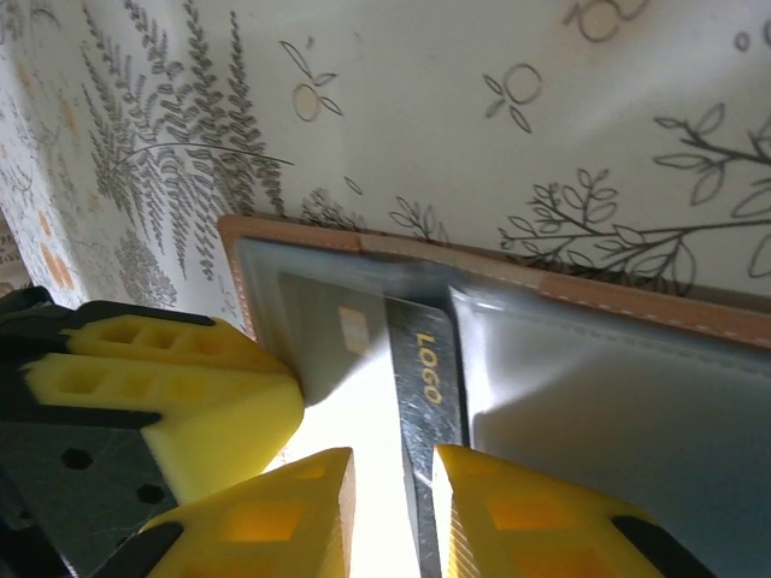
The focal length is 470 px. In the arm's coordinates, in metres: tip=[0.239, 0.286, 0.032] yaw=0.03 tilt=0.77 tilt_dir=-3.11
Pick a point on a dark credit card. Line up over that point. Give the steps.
Dark credit card: at (424, 361)
Going straight down, the gripper lands at: (439, 431)
Offset right in the image ≈ -0.004 m
Offset up in the image ≈ 0.017 m
Image right, in the arm's axes = (cos(yaw), sin(yaw)) = (cos(0.03), sin(0.03)) = (1.000, 0.030)
Image up, in the arm's axes = (-sin(yaw), cos(yaw)) = (-0.030, 1.000)
Move = offset right · image right + offset up · image up = -0.004 · (1.000, 0.030) + 0.017 · (-0.030, 1.000) = (-0.005, 0.017) m
New position = tip + move = (0.239, 0.286) + (-0.005, 0.017) = (0.234, 0.303) m
Length of the move = √((-0.005)² + 0.017²) = 0.018 m
Lined up already (within 0.02 m)? 0.018 < 0.02, so yes
